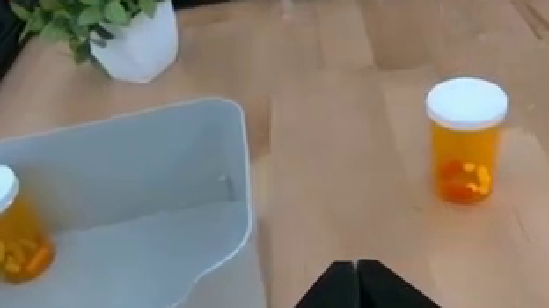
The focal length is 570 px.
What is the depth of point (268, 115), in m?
0.46
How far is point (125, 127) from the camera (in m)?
0.35
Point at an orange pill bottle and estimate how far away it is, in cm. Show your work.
Location: (465, 102)
Edges: (467, 78), (467, 203)
Span in pixels = 203 − 78 = 125 px
Actual span ≈ 7.6 cm
Depth = focal length × actual span ÷ span in pixels = 570 × 7.6 ÷ 125 = 34.7 cm
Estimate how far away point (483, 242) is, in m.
0.33
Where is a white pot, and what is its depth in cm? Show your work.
Location: (136, 53)
Edges: (106, 70), (176, 30)
Span in pixels = √((176 − 106)² + (70 − 30)²) = 81 px
Actual span ≈ 7.5 cm
Depth = focal length × actual span ÷ span in pixels = 570 × 7.5 ÷ 81 = 52.8 cm
